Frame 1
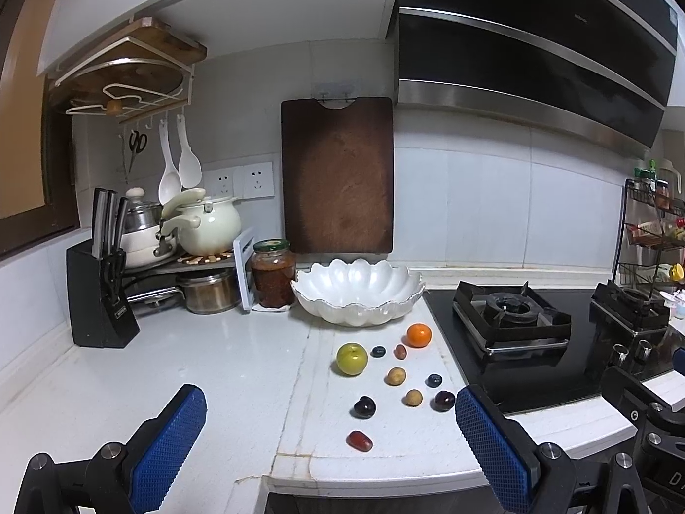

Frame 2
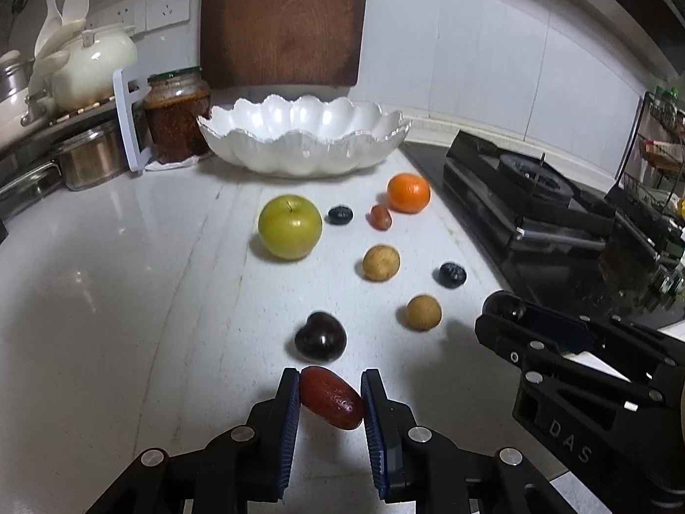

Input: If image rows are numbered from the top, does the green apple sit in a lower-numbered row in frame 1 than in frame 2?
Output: No
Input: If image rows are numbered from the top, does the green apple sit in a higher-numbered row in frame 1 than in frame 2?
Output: Yes
